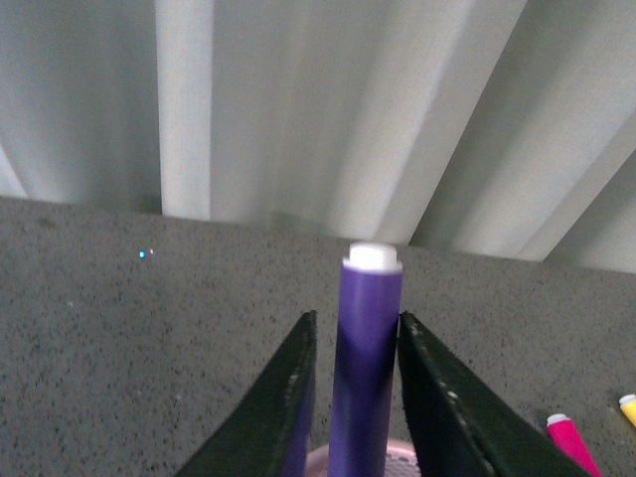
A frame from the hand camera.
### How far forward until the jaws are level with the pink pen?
8.3 centimeters

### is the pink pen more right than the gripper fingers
yes

